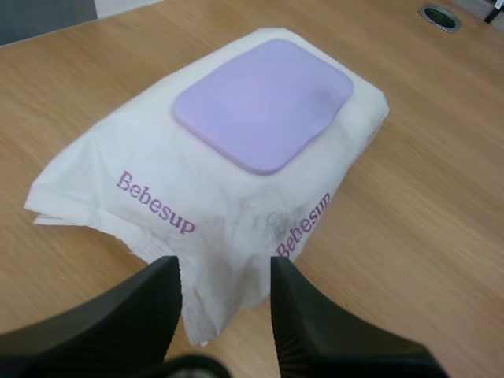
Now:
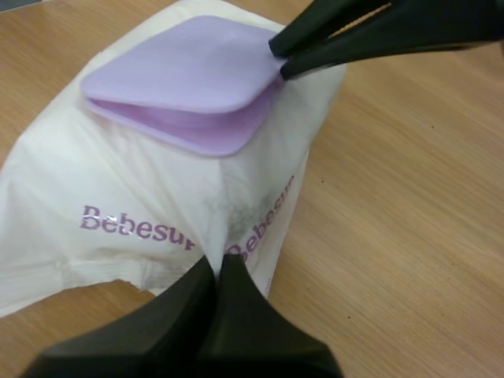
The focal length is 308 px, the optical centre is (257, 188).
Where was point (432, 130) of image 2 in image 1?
[442, 143]
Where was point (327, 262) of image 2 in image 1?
[331, 256]
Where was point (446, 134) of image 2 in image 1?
[455, 148]
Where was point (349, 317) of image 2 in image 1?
[347, 305]
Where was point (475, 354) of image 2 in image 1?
[460, 348]
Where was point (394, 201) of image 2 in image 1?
[398, 207]
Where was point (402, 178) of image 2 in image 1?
[407, 186]
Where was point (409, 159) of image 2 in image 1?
[416, 170]
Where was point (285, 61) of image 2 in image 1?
moved
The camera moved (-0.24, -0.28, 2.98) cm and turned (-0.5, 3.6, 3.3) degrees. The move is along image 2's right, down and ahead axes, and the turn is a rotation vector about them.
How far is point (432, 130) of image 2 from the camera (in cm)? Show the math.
In image 1: (442, 143)
Lens distortion: small
Without the rotation = (442, 143) rotated by (0.5, -3.6, -3.3) degrees = (414, 132)
Parallax in x = 414 − 432 = -18 px
Pixels from centre = 414 − 257 = 157 px
Depth = (focal length × move right − pixels from centre × move ahead) / parallax = (308 × (-0.24) − 157 × 2.98) / (-18) = (-73.92 − 467.86) / (-18) = -541.78 / (-18) = 30.1 cm
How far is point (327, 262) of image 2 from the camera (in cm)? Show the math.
In image 1: (331, 256)
Lens distortion: small
Without the rotation = (331, 256) rotated by (0.5, -3.6, -3.3) degrees = (314, 249)
Parallax in x = 314 − 327 = -13 px
Pixels from centre = 314 − 257 = 57 px
Depth = (focal length × move right − pixels from centre × move ahead) / parallax = (308 × (-0.24) − 57 × 2.98) / (-13) = (-73.92 − 169.86) / (-13) = -243.78 / (-13) = 18.8 cm
